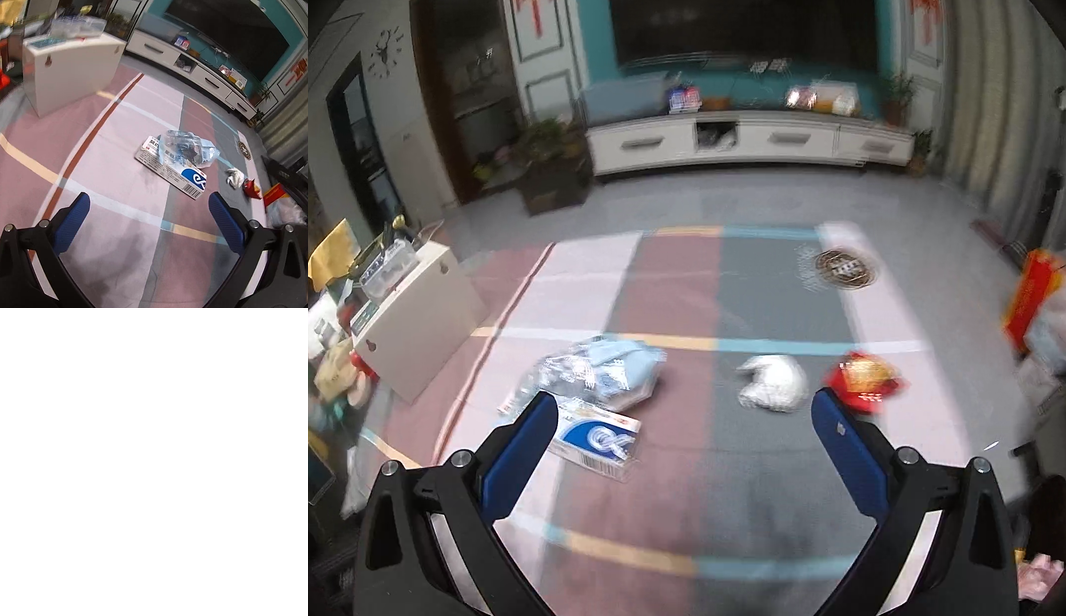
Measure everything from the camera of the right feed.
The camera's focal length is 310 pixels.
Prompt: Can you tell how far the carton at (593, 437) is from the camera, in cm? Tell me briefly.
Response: The carton at (593, 437) is at a depth of 22.1 centimetres.

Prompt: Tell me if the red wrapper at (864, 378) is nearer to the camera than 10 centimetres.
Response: No

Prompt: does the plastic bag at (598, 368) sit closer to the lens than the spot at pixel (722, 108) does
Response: Yes

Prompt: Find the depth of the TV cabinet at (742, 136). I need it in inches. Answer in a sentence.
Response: In camera coordinates, the TV cabinet at (742, 136) has a depth of 59.4 inches.

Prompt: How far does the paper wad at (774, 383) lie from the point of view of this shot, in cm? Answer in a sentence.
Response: The z-distance from the camera to the paper wad at (774, 383) is 23.8 centimetres.

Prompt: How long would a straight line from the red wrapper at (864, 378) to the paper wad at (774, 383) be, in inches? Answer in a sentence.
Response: The paper wad at (774, 383) lies at a distance from the red wrapper at (864, 378) of about 3.2 inches.

